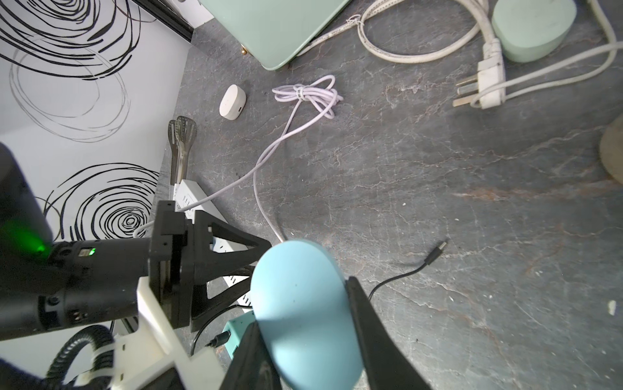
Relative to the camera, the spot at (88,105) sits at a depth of 50.6 centimetres.
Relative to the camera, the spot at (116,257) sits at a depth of 16.7 centimetres.
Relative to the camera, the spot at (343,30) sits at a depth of 31.3 centimetres.
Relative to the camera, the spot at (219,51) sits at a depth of 58.6 centimetres.
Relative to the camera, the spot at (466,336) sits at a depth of 19.5 centimetres.
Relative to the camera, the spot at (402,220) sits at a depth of 25.5 centimetres.
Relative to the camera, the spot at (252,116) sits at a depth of 44.8 centimetres.
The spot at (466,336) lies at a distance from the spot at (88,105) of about 78.6 centimetres.
